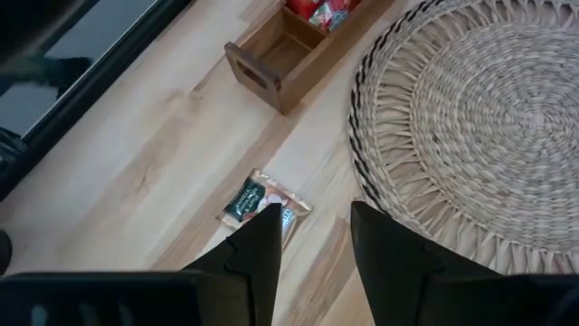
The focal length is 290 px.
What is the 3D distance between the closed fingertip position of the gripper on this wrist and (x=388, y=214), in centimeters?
19.2

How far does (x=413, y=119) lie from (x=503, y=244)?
5.61 inches

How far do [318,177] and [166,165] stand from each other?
0.166 m

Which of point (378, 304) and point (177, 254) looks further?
point (177, 254)

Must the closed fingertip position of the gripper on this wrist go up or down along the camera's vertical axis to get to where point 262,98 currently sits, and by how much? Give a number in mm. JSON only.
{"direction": "up", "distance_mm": 95}

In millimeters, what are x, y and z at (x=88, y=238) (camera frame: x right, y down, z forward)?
(-211, 75, 302)

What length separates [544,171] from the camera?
0.279 metres

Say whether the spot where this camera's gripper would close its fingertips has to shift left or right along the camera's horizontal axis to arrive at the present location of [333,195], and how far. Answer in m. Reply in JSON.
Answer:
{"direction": "right", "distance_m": 0.032}

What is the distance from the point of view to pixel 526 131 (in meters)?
0.290

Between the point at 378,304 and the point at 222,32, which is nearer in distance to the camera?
the point at 378,304

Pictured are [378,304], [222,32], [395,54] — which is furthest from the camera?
[222,32]

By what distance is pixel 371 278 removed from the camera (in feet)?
0.281

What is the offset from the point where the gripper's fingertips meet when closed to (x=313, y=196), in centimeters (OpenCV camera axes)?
(1.2, 1.2, 18.6)

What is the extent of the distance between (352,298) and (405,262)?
22.5 cm

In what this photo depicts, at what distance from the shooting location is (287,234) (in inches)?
11.21

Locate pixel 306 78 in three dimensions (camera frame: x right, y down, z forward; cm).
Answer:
(1.6, -9.2, 30.5)

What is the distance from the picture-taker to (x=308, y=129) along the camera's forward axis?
317mm

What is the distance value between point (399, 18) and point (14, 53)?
0.498 m

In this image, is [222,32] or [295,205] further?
[222,32]

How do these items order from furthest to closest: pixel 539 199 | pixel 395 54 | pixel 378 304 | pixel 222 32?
pixel 222 32
pixel 395 54
pixel 539 199
pixel 378 304

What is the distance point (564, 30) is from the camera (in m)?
0.319

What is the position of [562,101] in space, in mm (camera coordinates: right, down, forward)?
(276, -66, 296)

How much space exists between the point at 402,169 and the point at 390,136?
0.037 m

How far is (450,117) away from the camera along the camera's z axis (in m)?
0.303

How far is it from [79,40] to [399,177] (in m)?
0.432

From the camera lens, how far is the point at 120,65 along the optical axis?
0.359 m

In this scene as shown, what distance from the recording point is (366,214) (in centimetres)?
9.3
